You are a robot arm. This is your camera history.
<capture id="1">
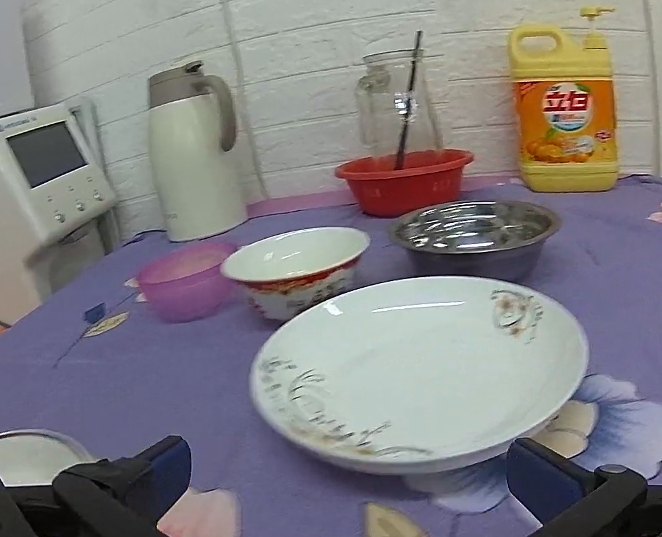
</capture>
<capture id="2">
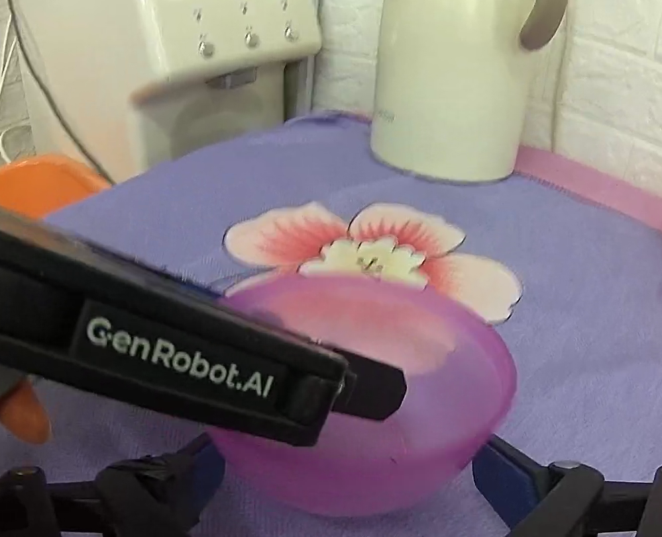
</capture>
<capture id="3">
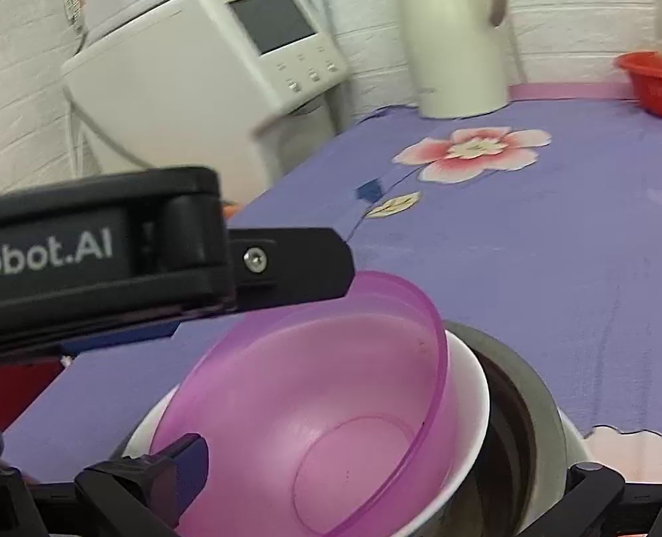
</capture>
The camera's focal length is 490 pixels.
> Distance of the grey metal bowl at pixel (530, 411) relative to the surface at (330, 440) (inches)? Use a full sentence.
As the crow flies, the surface at (330, 440) to the grey metal bowl at pixel (530, 411) is 2.7 inches.
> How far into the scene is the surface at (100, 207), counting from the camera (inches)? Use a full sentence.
The distance from the camera to the surface at (100, 207) is 2.5 inches.
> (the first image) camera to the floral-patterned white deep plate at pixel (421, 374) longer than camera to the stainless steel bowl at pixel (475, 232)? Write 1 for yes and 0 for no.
0
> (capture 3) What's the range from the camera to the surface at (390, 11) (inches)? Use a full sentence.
The surface at (390, 11) lies at roughly 27.9 inches from the camera.
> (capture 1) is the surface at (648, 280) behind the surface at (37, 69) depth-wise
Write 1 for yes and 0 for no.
0
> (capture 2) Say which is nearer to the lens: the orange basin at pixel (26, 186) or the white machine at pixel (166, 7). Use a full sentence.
Measured from the camera, the closer of the orange basin at pixel (26, 186) and the white machine at pixel (166, 7) is the white machine.
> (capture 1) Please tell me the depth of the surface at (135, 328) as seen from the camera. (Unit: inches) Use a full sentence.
The surface at (135, 328) is at a depth of 16.8 inches.
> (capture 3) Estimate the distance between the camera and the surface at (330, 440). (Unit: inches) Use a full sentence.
The distance from the camera to the surface at (330, 440) comes out to 6.1 inches.
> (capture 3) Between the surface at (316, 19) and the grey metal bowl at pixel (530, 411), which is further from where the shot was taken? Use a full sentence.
Out of the grey metal bowl at pixel (530, 411) and the surface at (316, 19), the one further from the camera is the surface at (316, 19).
